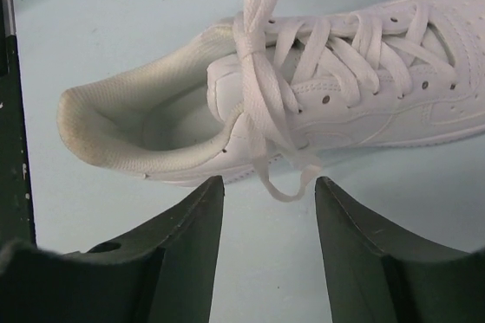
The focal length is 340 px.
Estimate the left/right move needed to align the gripper with the shoe. 8.2 cm right.
how far in front of the tool tip is the shoe, along the approach 4.7 cm.
Distance from the jaw tips to the tongue @ (224, 71) along the approach axis? 4.5 cm.
Give the horizontal offset in the image from the fingertips to the tongue @ (224, 71). 2.1 cm left.
